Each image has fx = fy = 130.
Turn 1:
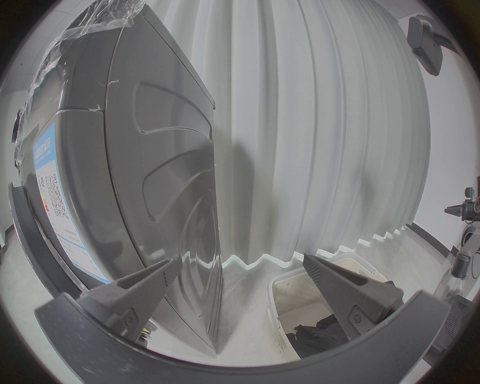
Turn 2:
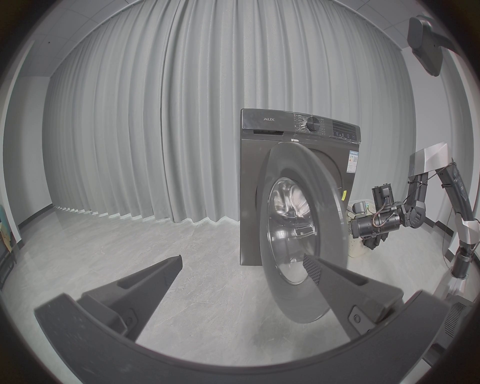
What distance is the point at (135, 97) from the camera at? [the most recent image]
78.8cm.

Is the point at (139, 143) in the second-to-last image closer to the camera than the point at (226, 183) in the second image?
Yes.

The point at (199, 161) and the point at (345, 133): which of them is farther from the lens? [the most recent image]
The point at (199, 161).

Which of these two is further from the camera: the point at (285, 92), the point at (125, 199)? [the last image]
The point at (125, 199).

